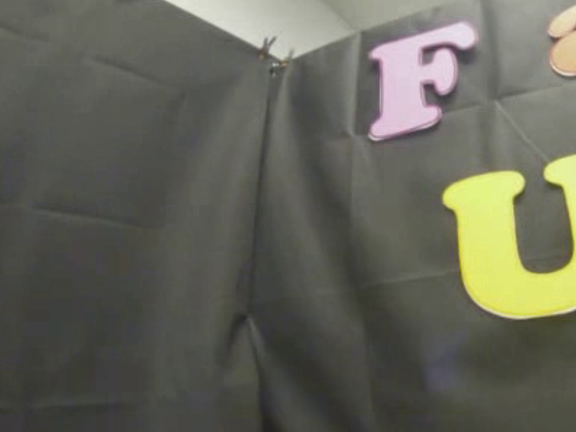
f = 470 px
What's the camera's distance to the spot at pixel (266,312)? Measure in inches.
45
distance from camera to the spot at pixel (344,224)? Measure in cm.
109
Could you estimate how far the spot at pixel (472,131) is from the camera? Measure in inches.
38
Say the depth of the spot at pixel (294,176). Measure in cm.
124
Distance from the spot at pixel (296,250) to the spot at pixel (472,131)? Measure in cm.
52
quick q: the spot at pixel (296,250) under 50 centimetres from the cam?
No.
